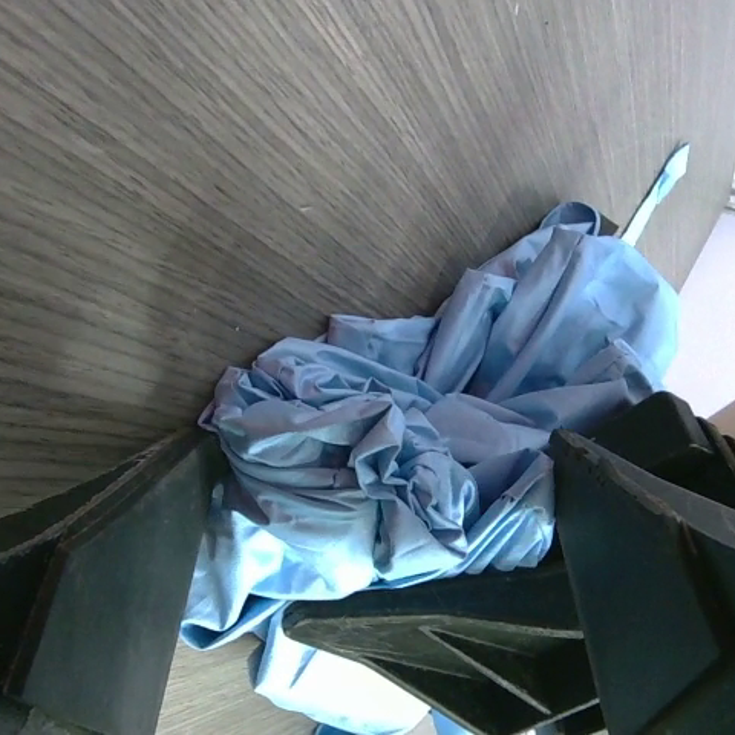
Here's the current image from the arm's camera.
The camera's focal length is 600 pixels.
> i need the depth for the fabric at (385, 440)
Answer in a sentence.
The z-distance from the camera to the fabric at (385, 440) is 5.3 inches.
